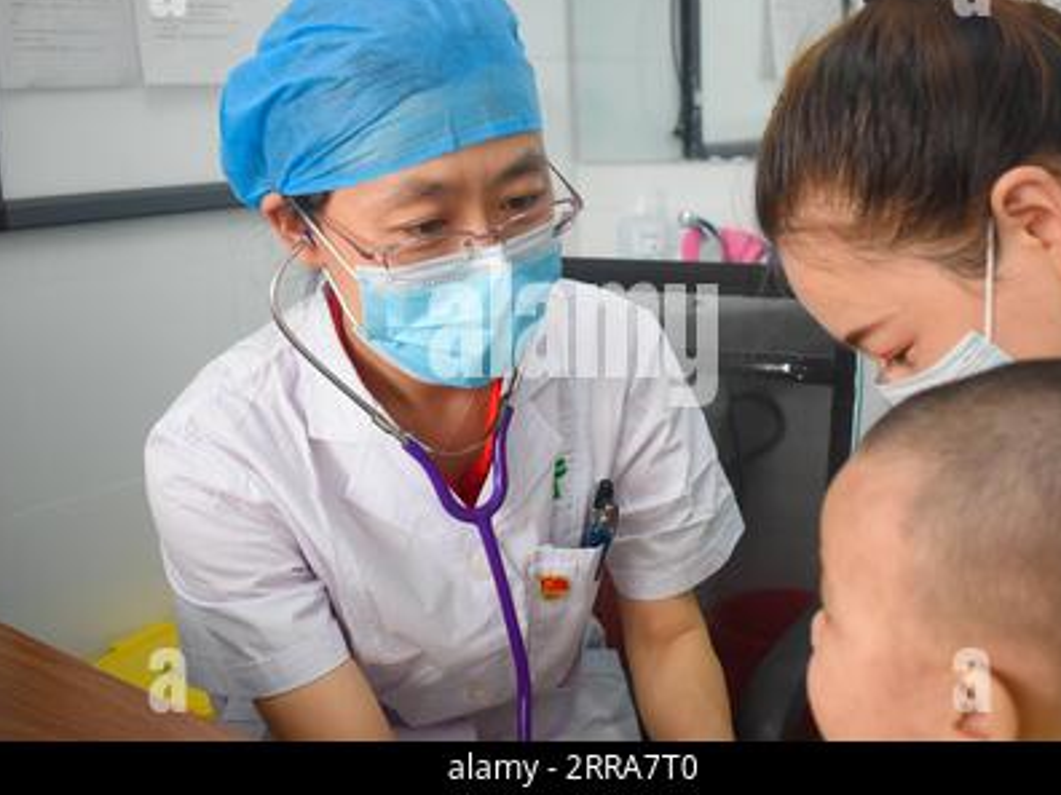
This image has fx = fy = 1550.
Operator: Camera distance of the blue face mask at pixel (459,311)?
Robot: 974 mm
Operator: Estimate the actual length of the eyeglasses.
Robot: 166 mm
Operator: how far between the pen in breast pocket at pixel (601,523) and the blue face mask at pixel (459,311)
Robot: 178 mm
Operator: Distance between the woman's white face mask at pixel (981,343) and the eyeglasses at pixel (464,239) please
Robot: 316 mm
